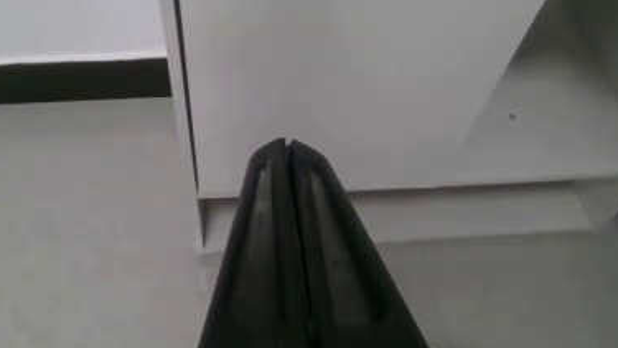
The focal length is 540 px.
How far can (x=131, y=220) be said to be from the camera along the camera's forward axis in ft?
2.34

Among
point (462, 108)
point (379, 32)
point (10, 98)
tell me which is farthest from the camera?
point (10, 98)

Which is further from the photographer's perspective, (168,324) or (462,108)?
(168,324)

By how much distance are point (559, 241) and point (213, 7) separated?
2.032 ft

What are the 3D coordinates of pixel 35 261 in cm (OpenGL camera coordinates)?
(-36.2, -11.6, -66.1)

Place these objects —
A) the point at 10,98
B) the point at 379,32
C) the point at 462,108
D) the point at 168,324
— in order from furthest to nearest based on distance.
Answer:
1. the point at 10,98
2. the point at 168,324
3. the point at 462,108
4. the point at 379,32

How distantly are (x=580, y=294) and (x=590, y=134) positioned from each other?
0.709ft

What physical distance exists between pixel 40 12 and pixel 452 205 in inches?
24.54

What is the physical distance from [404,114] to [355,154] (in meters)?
0.07

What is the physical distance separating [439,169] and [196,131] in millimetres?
267

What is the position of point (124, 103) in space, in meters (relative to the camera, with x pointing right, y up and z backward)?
(-0.294, 0.111, -0.814)

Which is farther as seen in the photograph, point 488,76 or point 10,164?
point 10,164

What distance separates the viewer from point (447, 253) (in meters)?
0.76

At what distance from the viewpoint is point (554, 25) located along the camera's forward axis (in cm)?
78.1

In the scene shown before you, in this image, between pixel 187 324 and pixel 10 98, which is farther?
pixel 10 98

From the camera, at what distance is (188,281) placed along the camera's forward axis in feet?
2.23

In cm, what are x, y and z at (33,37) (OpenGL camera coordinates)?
(-38.8, 19.2, -70.8)

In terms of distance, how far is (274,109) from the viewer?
485mm

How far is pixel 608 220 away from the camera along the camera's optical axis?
0.81 metres

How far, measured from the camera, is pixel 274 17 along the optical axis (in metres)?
0.40

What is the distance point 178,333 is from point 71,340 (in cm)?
13.0

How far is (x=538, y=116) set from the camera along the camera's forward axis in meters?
0.69

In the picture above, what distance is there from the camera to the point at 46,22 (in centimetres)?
69.4
